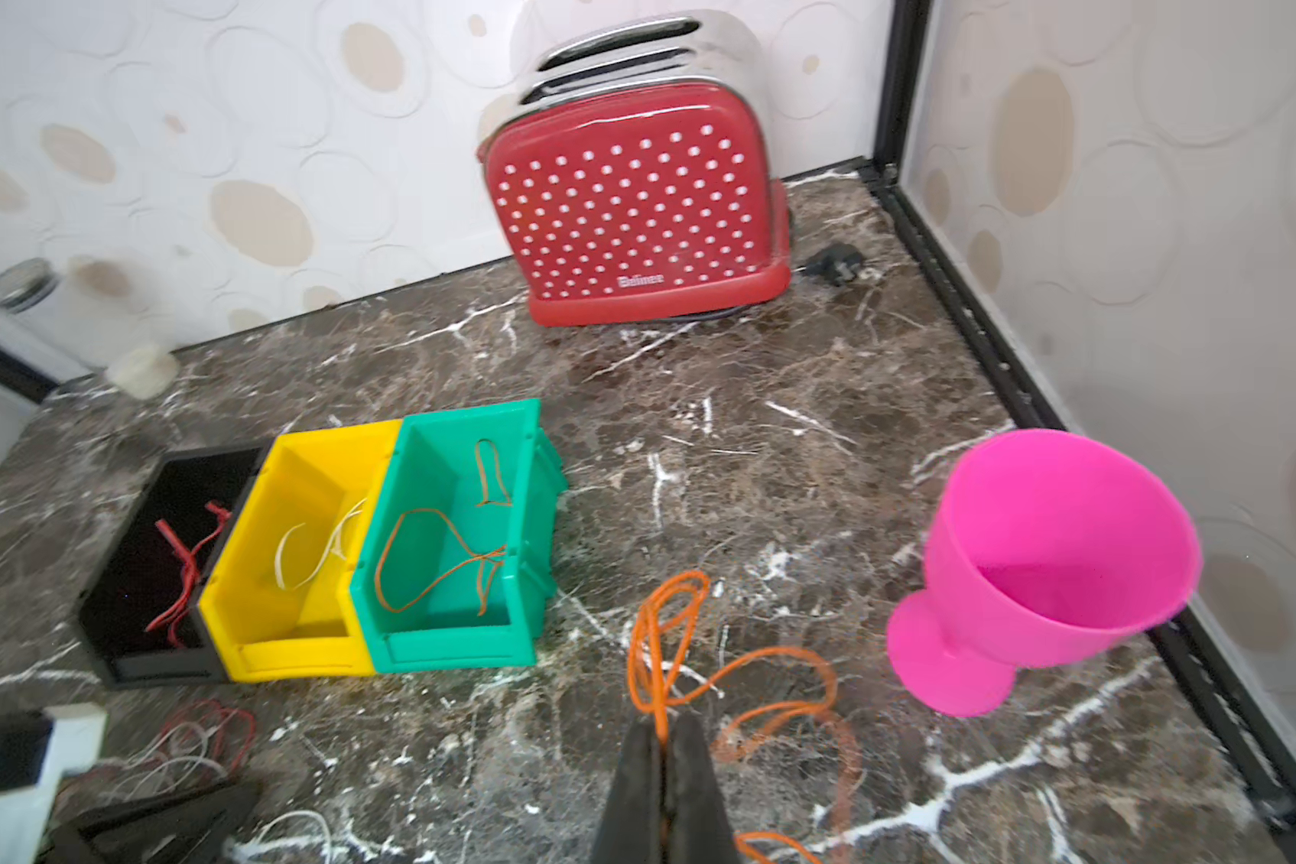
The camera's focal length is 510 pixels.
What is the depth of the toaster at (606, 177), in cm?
43.3
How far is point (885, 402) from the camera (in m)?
0.436
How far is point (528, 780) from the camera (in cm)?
34.2
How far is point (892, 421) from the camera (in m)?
0.425
